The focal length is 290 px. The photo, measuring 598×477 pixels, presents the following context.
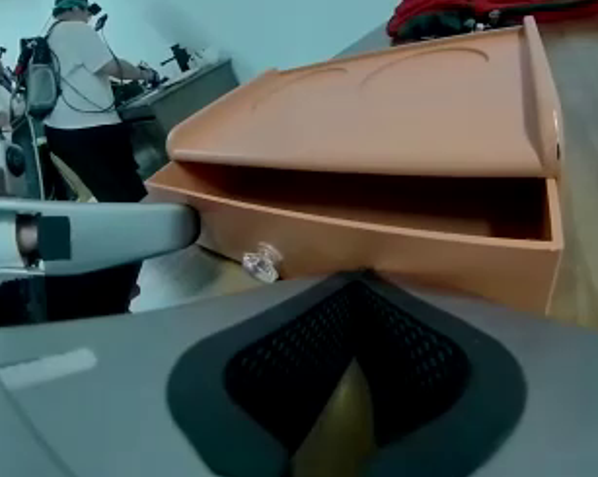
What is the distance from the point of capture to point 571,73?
172 millimetres

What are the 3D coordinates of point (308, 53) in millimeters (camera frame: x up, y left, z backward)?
(695, -15, -976)

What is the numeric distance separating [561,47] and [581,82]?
0.11 metres

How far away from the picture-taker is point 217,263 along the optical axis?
0.694ft

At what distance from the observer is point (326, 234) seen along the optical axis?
0.12 metres

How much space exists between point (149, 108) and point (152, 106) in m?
0.03

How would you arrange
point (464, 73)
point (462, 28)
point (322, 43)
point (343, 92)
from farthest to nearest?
1. point (322, 43)
2. point (462, 28)
3. point (343, 92)
4. point (464, 73)

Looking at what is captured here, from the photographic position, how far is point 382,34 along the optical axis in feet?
1.81

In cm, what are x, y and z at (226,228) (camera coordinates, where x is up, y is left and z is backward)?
(0.4, 3.8, -16.0)

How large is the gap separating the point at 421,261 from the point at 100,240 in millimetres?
130

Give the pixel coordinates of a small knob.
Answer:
(258, 261)

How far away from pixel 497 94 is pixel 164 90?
1.35 m

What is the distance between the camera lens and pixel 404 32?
36.6 cm

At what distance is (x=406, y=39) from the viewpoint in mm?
428

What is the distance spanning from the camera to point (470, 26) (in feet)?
1.05

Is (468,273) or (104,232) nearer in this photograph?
(468,273)

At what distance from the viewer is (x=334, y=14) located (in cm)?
78.9

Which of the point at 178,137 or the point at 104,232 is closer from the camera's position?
the point at 104,232
